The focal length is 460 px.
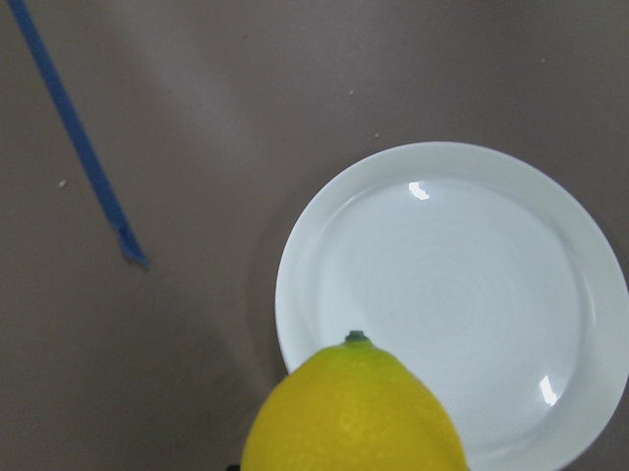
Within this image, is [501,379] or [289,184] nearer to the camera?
[501,379]

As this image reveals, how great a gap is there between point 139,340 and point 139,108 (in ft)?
0.451

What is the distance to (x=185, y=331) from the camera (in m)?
0.242

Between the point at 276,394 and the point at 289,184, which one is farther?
the point at 289,184

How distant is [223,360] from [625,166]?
0.858 feet

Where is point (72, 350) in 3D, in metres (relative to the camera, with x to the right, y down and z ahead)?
(-0.126, 0.059, 0.237)

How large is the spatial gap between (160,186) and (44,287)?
82 mm

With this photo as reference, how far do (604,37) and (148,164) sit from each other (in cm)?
30.3

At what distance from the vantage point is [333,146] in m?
0.271

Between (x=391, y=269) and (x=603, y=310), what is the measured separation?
111 millimetres

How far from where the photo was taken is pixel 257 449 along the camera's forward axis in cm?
14.7

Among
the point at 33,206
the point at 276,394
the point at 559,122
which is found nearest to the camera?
the point at 276,394

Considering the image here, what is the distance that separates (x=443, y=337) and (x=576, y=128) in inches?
6.18

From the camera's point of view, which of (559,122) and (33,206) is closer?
(33,206)

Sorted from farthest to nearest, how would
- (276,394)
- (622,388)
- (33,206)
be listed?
1. (33,206)
2. (622,388)
3. (276,394)

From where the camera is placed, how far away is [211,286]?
0.816 feet

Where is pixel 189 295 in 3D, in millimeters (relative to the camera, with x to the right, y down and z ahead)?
(-68, 32, 247)

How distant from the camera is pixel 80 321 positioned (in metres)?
0.242

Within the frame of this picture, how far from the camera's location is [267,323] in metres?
0.245

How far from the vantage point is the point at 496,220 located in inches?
10.01

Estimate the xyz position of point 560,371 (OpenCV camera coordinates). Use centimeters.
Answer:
(12.6, 6.9, 23.3)

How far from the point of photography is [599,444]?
0.236 m

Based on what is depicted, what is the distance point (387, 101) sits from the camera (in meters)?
0.280
